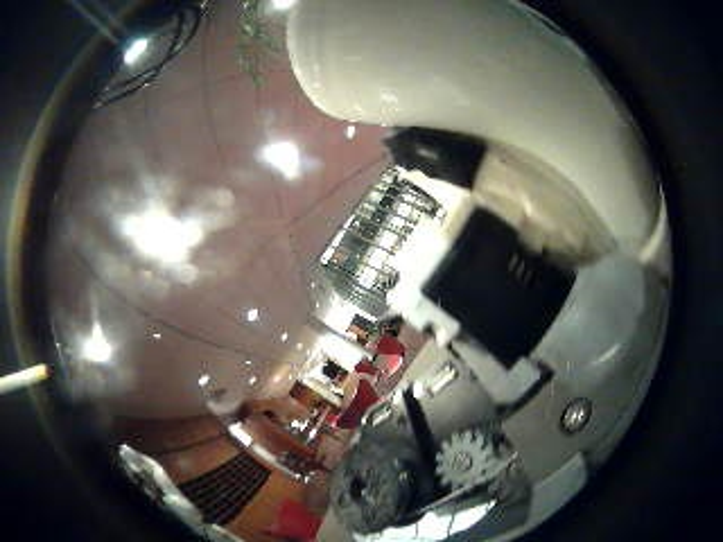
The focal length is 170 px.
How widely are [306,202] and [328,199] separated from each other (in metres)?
0.73

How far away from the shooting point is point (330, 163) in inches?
126.91

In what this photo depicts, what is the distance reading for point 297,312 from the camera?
4.91m

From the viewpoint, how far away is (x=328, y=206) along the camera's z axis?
3.91 metres

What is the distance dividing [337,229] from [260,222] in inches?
99.13

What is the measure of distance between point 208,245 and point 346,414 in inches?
99.05

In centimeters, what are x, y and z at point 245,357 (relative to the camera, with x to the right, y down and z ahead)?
(-284.9, 230.2, 350.4)

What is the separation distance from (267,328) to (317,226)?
285.2cm

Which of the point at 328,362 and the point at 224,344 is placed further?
the point at 328,362

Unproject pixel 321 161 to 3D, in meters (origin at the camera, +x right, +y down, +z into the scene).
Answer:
(-0.706, -2.049, 2.978)

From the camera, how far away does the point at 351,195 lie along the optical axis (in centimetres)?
450.9

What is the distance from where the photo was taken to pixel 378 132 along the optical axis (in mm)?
3993

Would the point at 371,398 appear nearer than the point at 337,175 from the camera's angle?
Yes

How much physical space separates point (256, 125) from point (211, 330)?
10.941ft

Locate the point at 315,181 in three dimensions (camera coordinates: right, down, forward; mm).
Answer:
(-852, -1681, 3129)

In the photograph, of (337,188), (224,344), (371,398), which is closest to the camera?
(371,398)

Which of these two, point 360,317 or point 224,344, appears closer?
point 224,344

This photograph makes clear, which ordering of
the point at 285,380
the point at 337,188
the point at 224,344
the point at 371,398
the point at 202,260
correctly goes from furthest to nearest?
the point at 285,380 > the point at 337,188 > the point at 224,344 > the point at 202,260 > the point at 371,398

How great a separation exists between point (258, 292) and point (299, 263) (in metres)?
1.17

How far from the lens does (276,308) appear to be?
12.874 feet

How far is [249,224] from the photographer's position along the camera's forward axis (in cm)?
231.5

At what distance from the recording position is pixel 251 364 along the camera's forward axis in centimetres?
386.1

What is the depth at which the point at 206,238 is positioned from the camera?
1755mm
